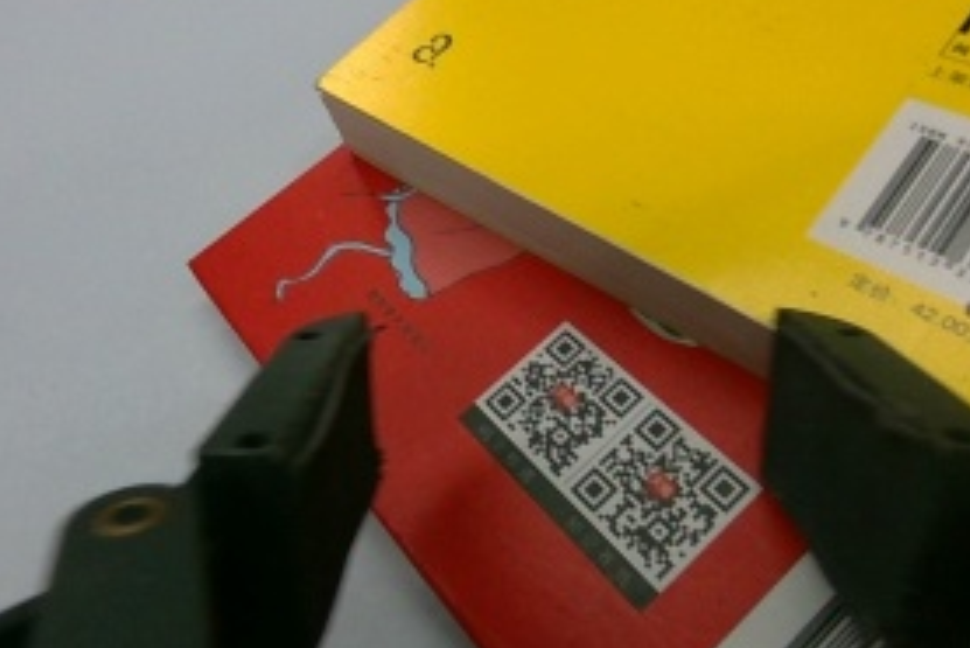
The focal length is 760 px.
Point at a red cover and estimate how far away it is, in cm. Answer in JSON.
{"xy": [600, 565], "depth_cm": 10.7}
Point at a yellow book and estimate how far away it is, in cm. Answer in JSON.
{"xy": [873, 110], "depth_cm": 10.4}
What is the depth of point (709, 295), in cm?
9.7
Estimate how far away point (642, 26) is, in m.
0.132
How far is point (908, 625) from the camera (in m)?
0.069
